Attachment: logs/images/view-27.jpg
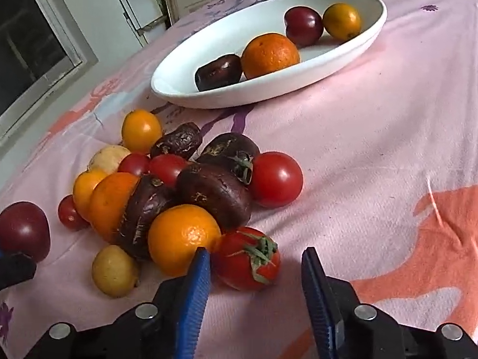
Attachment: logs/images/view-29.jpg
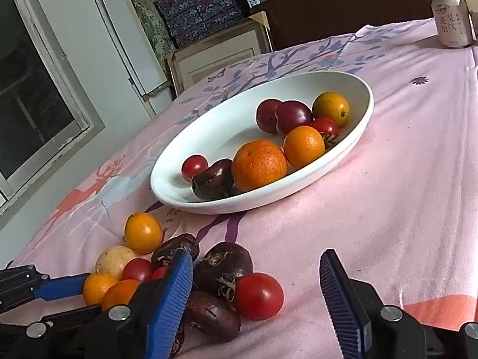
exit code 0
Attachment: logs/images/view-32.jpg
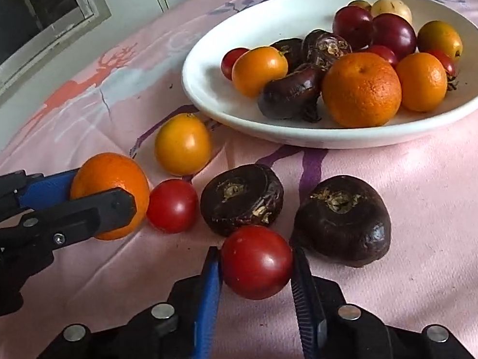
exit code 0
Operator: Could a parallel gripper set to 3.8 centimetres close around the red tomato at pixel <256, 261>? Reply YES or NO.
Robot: YES
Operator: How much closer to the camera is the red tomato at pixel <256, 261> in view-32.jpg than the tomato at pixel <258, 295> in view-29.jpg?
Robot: 4.9 centimetres
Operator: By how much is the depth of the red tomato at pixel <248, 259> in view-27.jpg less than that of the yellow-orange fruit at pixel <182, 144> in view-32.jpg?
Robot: 5.7 centimetres
